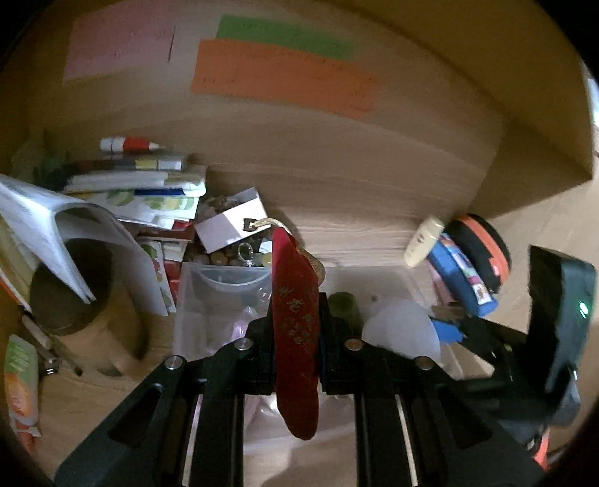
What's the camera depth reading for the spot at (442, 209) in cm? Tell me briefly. About 38 cm.
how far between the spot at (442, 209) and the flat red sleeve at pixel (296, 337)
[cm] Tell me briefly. About 42 cm.
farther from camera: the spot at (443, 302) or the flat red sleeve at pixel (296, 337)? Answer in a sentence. The spot at (443, 302) is the more distant one.
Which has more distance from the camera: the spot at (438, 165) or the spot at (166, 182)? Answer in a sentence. The spot at (438, 165), it's more distant.
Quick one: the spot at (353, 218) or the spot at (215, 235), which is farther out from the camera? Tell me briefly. Farther: the spot at (353, 218)
